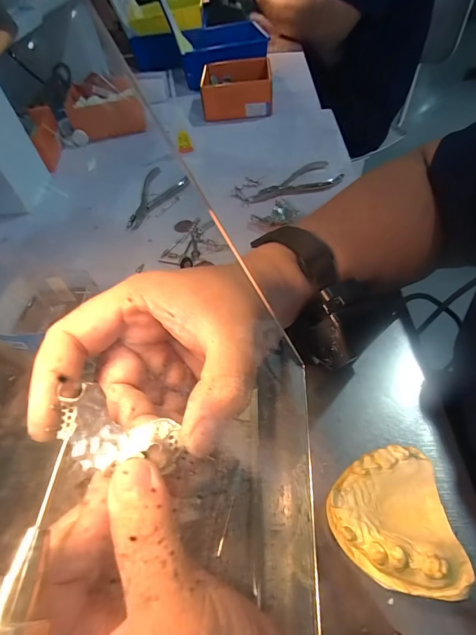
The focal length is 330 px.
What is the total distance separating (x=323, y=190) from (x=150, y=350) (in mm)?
345

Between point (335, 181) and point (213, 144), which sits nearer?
point (335, 181)

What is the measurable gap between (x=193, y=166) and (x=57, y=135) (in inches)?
10.25

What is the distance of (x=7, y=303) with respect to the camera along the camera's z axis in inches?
10.90

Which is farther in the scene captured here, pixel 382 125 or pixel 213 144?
pixel 382 125

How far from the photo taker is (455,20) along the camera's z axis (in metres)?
0.975

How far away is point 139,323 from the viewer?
0.161 m

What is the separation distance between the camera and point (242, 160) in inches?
19.27

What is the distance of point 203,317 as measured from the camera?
15.5cm

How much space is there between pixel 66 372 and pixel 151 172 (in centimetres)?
40.1

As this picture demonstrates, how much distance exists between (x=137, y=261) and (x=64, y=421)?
0.268 m

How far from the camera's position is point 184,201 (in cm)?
43.0

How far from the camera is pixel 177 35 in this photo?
711mm

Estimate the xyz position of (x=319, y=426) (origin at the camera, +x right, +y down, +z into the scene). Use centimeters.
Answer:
(5.9, 7.9, 24.1)

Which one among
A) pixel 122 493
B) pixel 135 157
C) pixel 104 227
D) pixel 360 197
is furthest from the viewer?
pixel 135 157

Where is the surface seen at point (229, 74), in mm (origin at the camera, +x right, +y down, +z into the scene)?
(-17, -465, 636)

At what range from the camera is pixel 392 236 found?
26.6cm

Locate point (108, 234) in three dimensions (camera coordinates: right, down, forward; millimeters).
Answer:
(-159, -102, 407)

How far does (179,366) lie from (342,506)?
0.393 ft

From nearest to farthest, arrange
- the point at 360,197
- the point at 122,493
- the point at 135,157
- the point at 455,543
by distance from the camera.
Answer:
1. the point at 122,493
2. the point at 455,543
3. the point at 360,197
4. the point at 135,157

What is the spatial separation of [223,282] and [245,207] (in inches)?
10.14

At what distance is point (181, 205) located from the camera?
0.424 m

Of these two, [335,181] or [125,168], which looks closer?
[335,181]
